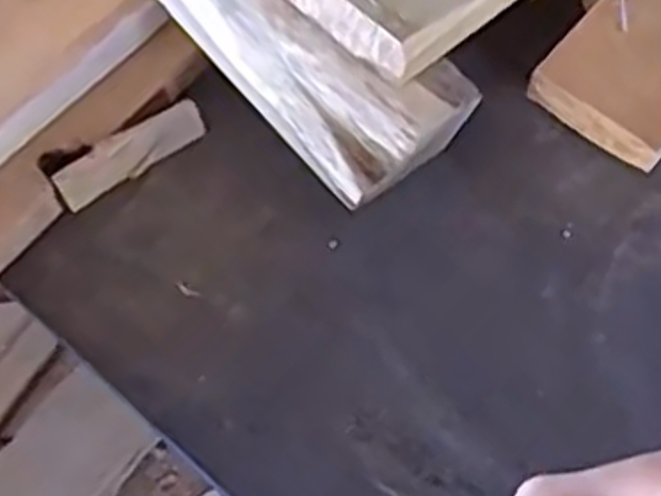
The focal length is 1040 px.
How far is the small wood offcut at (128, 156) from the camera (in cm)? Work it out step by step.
Edges: (58, 195), (199, 113)
True span: about 7.1 cm
Apparent span = sqrt((199 - 58)^2 + (195 - 113)^2) = 163 px
Distance = focal length * true span / apparent span = 1040 * 7.1 / 163 = 45.3 cm
